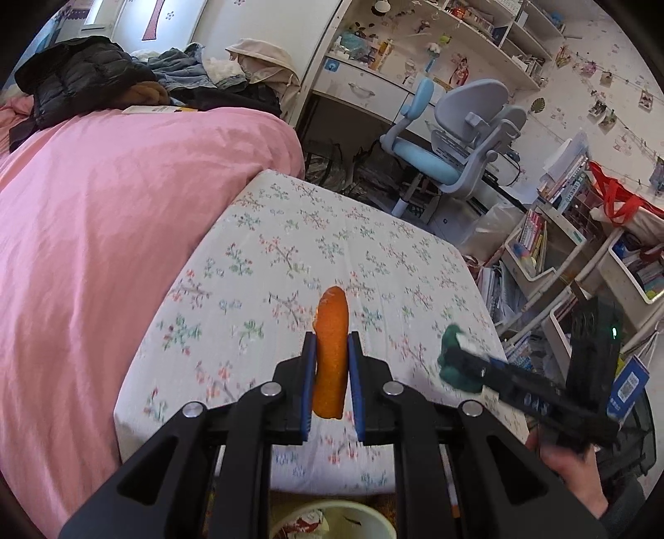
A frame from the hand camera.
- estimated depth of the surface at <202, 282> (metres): 0.240
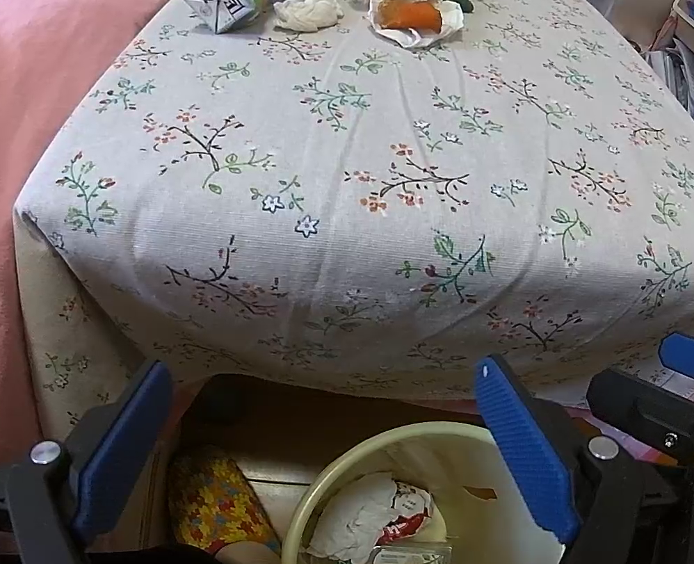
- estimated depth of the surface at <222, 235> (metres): 0.170
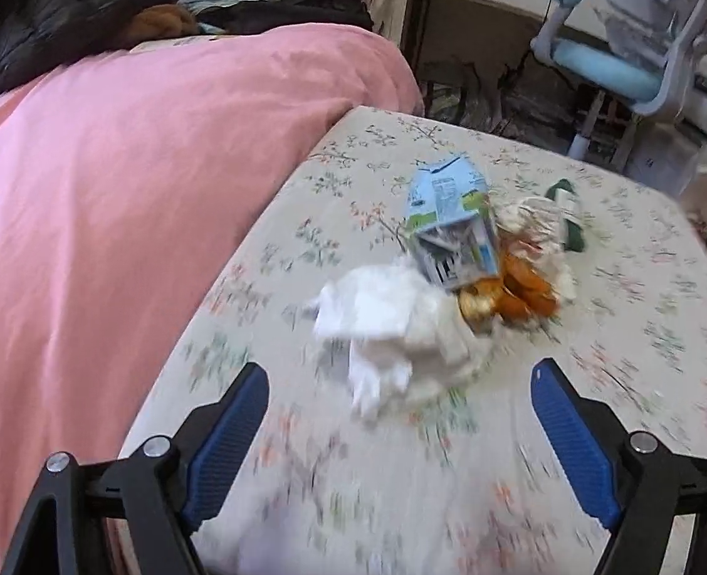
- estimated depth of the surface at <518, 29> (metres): 1.224
